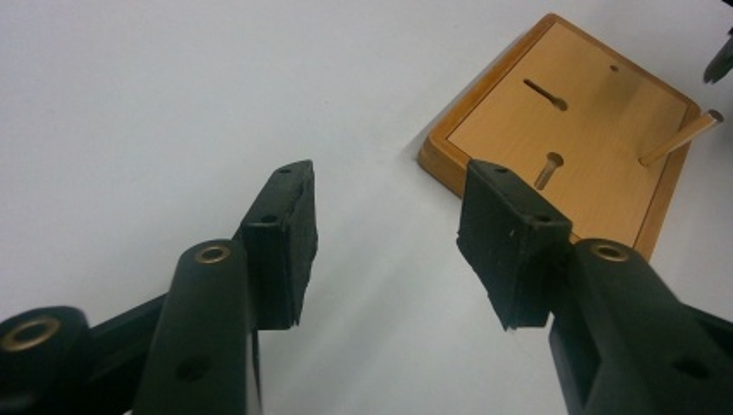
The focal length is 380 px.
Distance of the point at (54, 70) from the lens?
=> 185 millimeters from the camera.
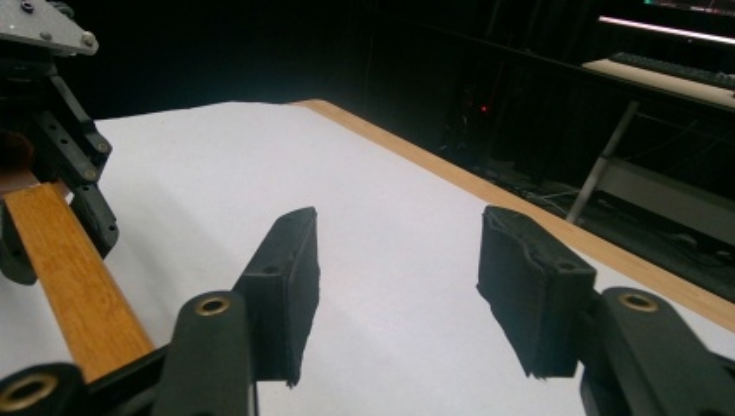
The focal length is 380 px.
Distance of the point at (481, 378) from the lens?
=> 273 millimeters from the camera.
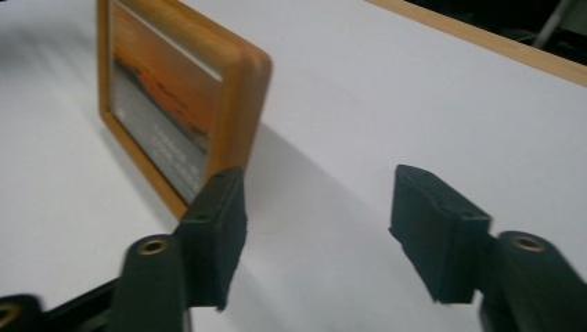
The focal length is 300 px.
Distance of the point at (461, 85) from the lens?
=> 313 millimeters from the camera.
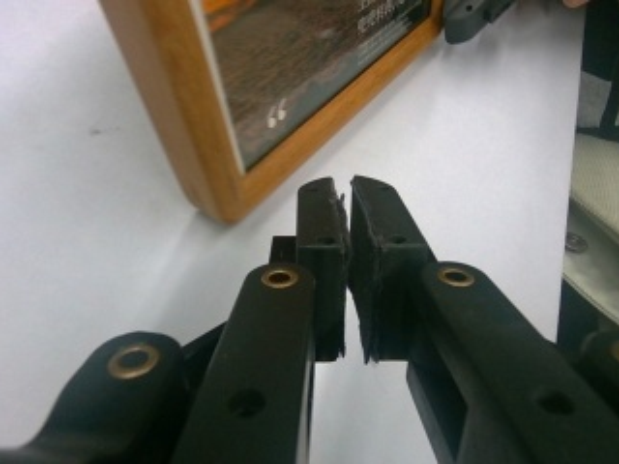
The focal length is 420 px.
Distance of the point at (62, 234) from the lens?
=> 143 millimeters from the camera.
